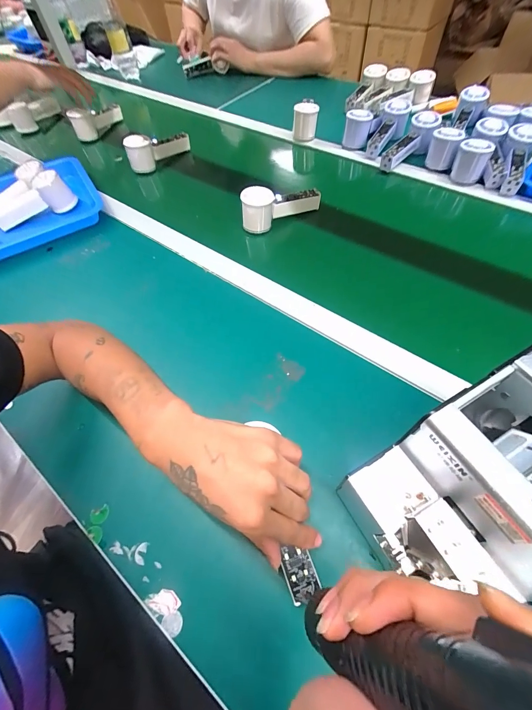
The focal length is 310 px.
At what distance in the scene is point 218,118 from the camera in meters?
0.910

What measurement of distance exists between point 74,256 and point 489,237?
0.897 metres

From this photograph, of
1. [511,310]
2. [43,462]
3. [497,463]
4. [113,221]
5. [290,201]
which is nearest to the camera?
[497,463]

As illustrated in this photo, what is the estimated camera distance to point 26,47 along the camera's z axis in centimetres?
144.1

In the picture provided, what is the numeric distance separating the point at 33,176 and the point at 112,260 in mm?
255

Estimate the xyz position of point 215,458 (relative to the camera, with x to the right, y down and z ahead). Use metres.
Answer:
(-0.039, 0.080, 0.236)

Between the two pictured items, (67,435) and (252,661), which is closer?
(252,661)

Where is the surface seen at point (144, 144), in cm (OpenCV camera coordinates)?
(-27.5, -47.5, 69.1)

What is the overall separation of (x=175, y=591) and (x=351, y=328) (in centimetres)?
35.3

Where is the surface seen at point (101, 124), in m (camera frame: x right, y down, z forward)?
(-0.471, -0.658, 0.872)

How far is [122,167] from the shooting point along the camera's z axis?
84.4 cm

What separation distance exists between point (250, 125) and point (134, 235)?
1.734 feet

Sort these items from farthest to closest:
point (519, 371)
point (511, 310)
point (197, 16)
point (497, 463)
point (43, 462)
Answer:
point (197, 16) → point (511, 310) → point (43, 462) → point (519, 371) → point (497, 463)

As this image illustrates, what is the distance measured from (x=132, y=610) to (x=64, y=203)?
71.9 cm

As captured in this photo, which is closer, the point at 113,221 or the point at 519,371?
the point at 519,371

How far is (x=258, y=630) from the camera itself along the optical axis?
25.9 centimetres

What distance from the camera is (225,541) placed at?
0.990 feet

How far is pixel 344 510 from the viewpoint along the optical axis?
0.999ft

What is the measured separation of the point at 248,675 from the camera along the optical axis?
0.242 meters

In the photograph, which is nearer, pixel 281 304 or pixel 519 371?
pixel 519 371

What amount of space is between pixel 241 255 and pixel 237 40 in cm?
94.3

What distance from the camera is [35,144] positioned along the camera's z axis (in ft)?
3.155

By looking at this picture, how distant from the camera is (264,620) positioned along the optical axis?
262mm
